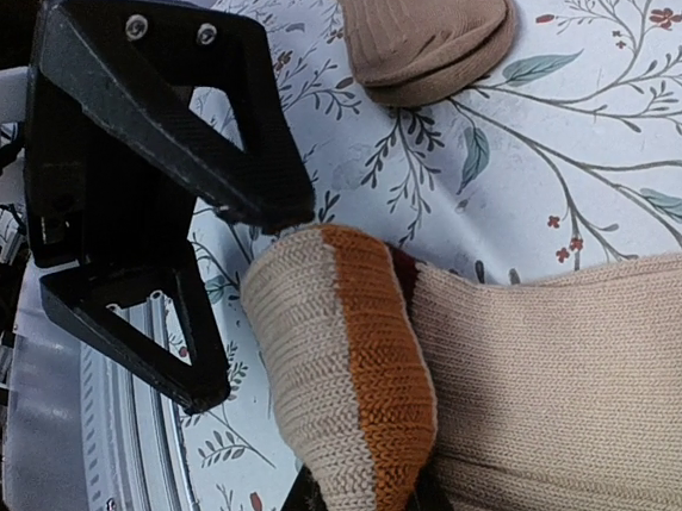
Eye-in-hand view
How far should the end effector advance along its axis to be level with the floral cloth at [591, 154]? (in millimeters) Just the number.
47
left/right distance from the fingertips to the floral cloth at [591, 154]
(in millimeters) Just the number. Use signs: + is right.
+68
How much should the end effector move right or left, up or down, and forward or back to get to the brown sock at [409, 30]? (in millimeters) Just the number. Positive means right and up and forward.
+21, +114, +129
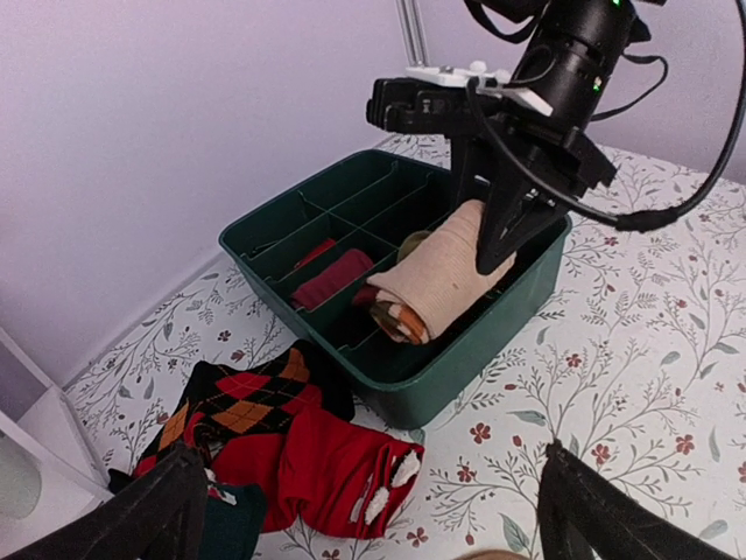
How far should the end effector advance along its axis to be level with the beige knit at [436, 280]? (in millimeters) Just the number.
139
left/right distance from the fingertips to the beige knit at [436, 280]
(in millimeters) Just the number. Positive means right.
+37
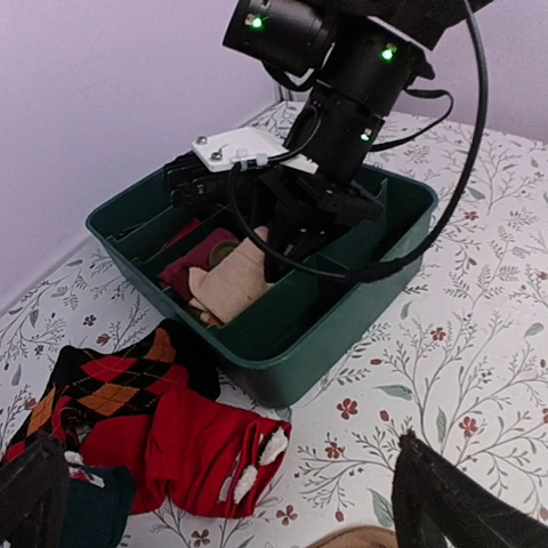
How far should the end effector advance along its axis to be level with the brown sock at [356, 533]? (in millimeters) Just the number.
44
left/right distance from the fingertips to the brown sock at [356, 533]
(in millimeters) Just the number. Positive means right.
+81
